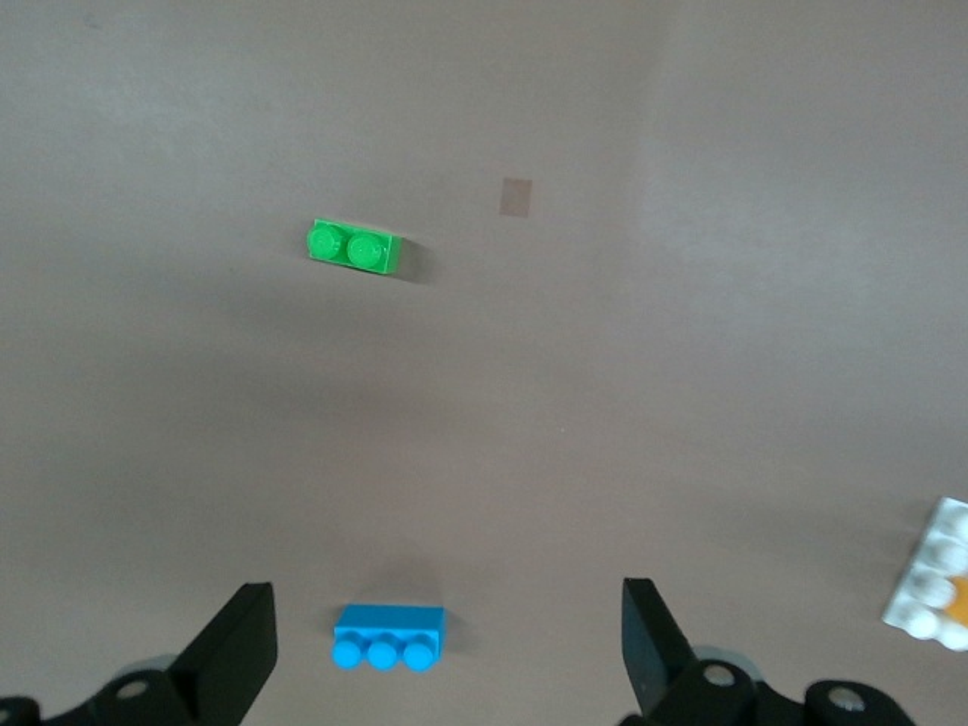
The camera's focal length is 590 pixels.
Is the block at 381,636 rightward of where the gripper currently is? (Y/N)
N.
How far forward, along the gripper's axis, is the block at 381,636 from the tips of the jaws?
About 349 mm.
